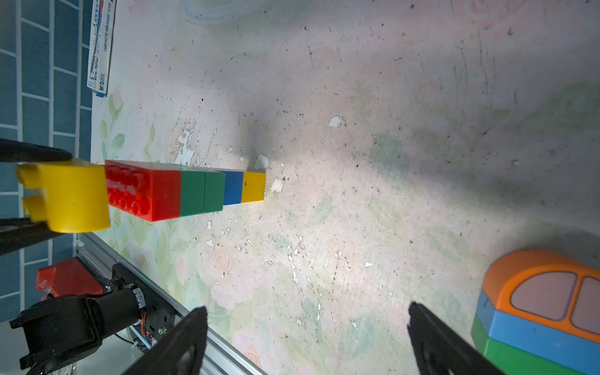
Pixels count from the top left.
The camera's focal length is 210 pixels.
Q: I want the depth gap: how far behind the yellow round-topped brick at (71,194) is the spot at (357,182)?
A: 10 cm
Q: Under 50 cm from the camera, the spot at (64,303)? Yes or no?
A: Yes
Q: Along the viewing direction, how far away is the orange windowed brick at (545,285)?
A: 13 cm
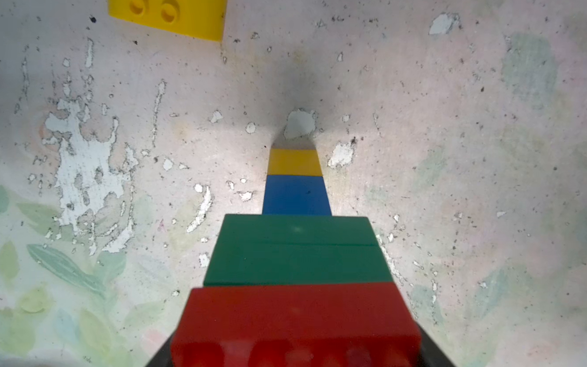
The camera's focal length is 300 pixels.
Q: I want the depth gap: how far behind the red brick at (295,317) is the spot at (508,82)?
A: 12 cm
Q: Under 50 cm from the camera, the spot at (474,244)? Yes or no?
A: Yes
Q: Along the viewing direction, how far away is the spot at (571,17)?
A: 17 cm
